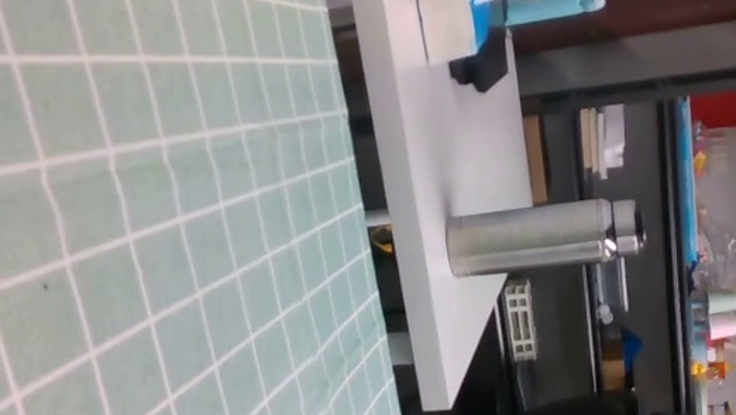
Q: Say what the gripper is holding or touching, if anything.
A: No gripper is visible, and nothing appears to be held.
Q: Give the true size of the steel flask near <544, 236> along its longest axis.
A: Approximately 0.238 m
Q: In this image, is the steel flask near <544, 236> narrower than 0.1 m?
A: Yes
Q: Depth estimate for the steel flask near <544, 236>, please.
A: Approximately 1.039 m
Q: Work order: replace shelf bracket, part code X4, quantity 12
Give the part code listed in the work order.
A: X4
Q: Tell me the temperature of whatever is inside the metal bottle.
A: Can't tell from the photo.
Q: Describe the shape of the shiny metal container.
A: A tall cylinder.
